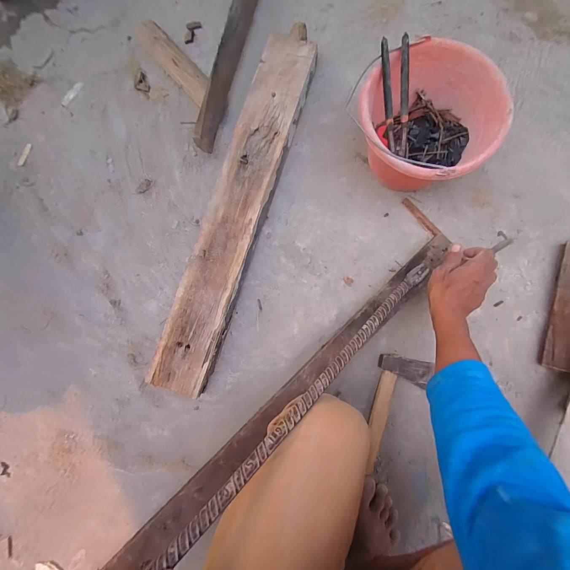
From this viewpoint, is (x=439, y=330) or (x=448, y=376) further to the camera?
(x=439, y=330)

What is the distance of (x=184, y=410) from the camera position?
1.962 feet

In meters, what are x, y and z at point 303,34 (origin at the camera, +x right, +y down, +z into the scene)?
(0.040, -0.540, 0.634)

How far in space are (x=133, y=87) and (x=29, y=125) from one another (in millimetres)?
267

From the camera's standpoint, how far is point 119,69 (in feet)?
2.339

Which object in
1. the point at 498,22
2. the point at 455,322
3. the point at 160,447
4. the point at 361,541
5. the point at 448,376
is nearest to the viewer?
the point at 448,376

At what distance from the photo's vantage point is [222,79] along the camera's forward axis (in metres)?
0.631

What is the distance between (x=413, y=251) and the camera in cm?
61.1

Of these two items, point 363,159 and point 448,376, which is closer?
point 448,376

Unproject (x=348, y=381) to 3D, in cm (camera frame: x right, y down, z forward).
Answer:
(13.1, 20.0, 60.8)

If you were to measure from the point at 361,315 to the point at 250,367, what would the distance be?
248 mm

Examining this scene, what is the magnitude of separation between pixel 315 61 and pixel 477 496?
31.59 inches

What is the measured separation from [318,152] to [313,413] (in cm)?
53.7

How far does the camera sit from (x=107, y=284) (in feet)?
2.137

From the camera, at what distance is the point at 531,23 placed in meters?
0.660

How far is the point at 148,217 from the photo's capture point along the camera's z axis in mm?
663

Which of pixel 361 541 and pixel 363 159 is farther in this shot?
pixel 363 159

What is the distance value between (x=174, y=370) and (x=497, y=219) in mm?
715

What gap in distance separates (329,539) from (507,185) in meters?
0.702

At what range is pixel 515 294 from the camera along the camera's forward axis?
59.2cm

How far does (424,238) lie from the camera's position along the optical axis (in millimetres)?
608

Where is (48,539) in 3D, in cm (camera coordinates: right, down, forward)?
(-47.9, 51.5, 59.5)

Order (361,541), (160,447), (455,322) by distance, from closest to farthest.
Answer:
1. (455,322)
2. (361,541)
3. (160,447)
